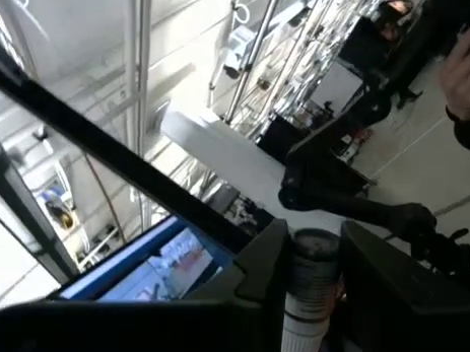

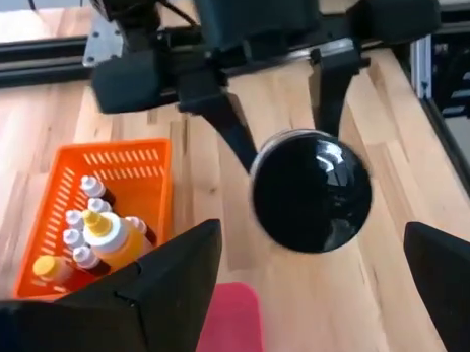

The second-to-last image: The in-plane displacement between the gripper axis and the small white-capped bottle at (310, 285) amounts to 0.2 centimeters to the left and 0.7 centimeters down.
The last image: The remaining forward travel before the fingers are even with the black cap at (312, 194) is 1.1 centimeters.
